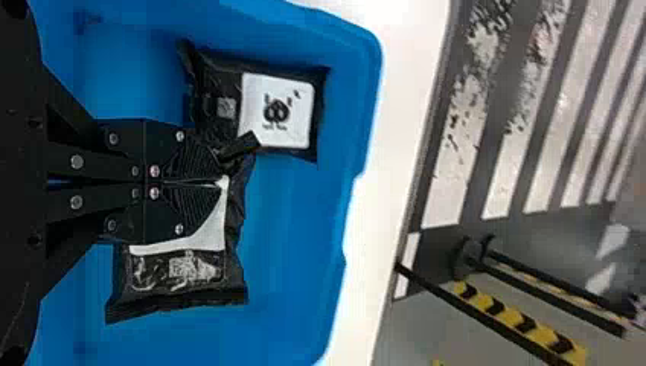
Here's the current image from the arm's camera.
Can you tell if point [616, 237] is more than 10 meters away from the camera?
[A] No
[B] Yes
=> [A] No
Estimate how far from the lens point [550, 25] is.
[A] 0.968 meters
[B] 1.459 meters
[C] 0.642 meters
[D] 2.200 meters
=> [D] 2.200 meters
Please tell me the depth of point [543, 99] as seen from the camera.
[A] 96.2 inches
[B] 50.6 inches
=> [A] 96.2 inches
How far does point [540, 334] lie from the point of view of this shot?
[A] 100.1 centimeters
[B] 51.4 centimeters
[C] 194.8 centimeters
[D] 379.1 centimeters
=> [C] 194.8 centimeters
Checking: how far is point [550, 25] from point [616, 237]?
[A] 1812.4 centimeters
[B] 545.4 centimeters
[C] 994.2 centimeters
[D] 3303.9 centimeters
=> [B] 545.4 centimeters
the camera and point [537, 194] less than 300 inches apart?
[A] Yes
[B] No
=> [A] Yes
